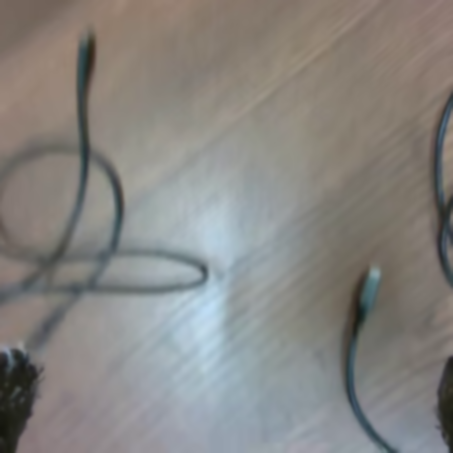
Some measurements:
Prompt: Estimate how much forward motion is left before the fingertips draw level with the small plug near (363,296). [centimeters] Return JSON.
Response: {"value_cm": 17.8}

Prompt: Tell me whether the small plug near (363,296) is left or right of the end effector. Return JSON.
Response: {"value": "right"}

